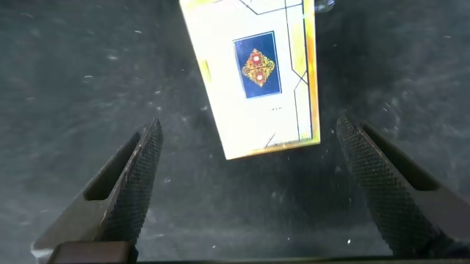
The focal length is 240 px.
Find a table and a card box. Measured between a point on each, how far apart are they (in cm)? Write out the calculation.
Table: pixel (73, 73), depth ≈ 14.5 cm
Card box: pixel (253, 73), depth ≈ 12.8 cm
Gap in the image plane ≈ 10.9 cm
Depth gap = 14.5 - 12.8 = 1.7 cm
Distance = √(gap in the image plane² + depth gap²) = √(10.9² + 1.7²) = 11.0 cm
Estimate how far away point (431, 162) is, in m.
0.172
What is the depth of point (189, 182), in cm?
18.6
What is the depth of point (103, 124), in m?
0.162
